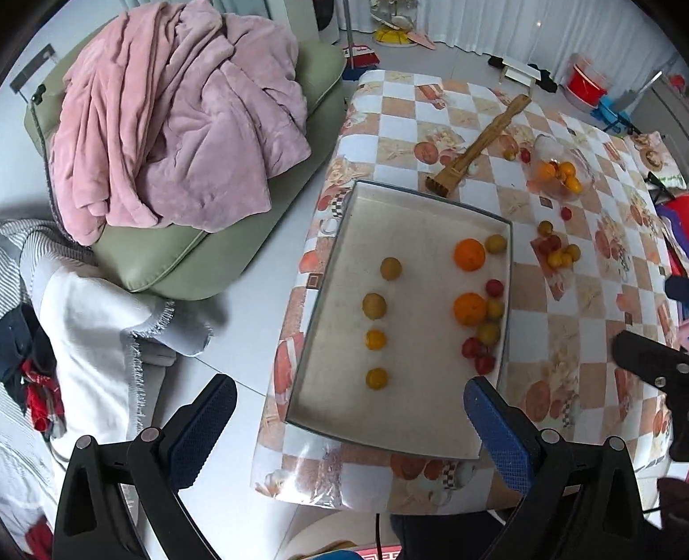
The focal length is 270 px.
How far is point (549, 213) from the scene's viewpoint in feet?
1.102

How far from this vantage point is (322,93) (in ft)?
2.320

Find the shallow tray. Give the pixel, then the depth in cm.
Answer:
(416, 207), 33.9 cm

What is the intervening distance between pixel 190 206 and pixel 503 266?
1.803ft

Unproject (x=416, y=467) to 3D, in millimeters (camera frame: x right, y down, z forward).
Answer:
(79, 204, 242)

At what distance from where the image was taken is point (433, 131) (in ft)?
1.337

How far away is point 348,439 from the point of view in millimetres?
250

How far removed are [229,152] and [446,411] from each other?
1.890 ft

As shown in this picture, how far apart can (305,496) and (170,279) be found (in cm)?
56.9

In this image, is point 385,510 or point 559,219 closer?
point 385,510

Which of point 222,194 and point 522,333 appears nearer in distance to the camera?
point 522,333

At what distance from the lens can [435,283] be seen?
12.05 inches

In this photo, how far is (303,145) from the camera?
0.567m

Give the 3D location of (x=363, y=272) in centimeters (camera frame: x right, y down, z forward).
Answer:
(2.1, -0.8, 31.6)

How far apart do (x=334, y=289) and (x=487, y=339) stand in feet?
0.594

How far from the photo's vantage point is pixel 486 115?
42.1 centimetres

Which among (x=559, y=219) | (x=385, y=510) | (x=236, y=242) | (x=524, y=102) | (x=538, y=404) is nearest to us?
(x=385, y=510)

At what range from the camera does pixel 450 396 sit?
26.2cm

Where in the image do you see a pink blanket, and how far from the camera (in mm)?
(178, 114), 433 mm
